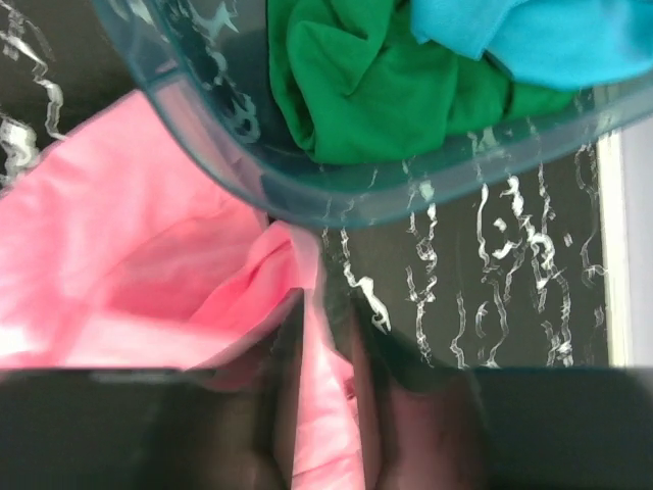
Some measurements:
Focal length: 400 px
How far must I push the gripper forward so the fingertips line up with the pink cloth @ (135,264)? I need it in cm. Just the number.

4.5

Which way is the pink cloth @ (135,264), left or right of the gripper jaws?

left

